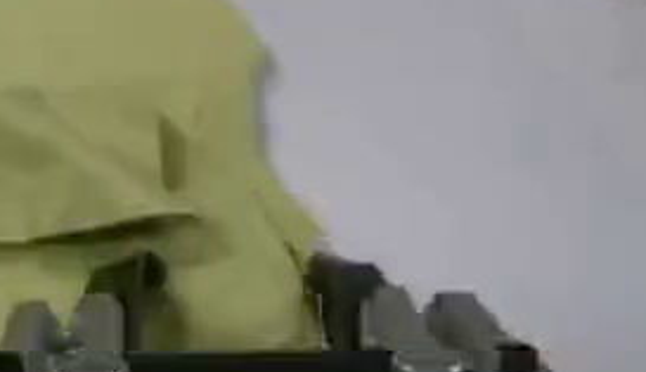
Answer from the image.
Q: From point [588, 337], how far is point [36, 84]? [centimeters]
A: My estimate is 22 centimeters.
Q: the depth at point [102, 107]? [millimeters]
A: Close to 280 millimeters.
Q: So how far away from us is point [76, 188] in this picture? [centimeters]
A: Approximately 24 centimeters.
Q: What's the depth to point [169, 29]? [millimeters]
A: Depth: 360 millimeters.
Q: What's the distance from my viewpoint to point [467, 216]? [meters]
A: About 0.30 meters from the camera.
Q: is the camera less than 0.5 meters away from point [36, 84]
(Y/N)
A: Y
